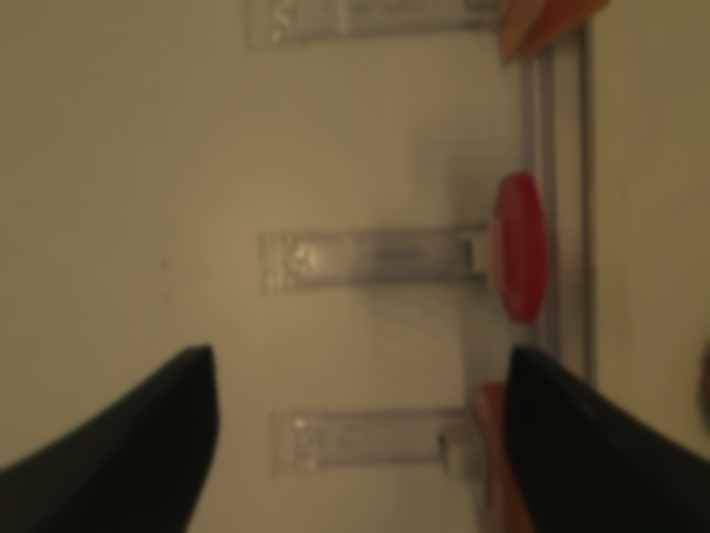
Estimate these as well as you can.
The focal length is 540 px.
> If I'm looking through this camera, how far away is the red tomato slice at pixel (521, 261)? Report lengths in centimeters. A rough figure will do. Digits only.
27
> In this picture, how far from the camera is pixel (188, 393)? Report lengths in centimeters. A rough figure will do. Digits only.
10
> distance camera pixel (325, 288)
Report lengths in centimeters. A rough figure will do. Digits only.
35
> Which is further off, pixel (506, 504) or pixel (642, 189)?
pixel (642, 189)
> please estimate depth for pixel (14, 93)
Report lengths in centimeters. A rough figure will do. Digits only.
35
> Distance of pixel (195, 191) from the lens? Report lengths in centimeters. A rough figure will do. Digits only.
35
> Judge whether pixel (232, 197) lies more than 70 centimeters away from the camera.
No.
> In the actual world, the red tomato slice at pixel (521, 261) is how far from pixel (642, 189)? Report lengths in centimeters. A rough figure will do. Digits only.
12
